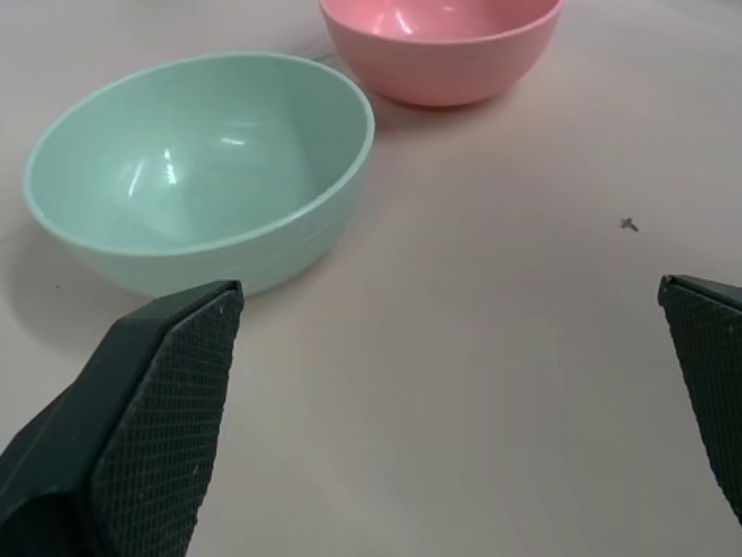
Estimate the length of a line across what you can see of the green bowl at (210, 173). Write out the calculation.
True size: about 13.2 cm
Edges: (24, 180), (362, 169)
Size in pixels = sqrt((362 - 24)^2 + (180 - 169)^2) = 338 px
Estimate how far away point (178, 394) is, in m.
0.07
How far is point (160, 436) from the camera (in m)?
0.07
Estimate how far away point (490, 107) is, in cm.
36.4
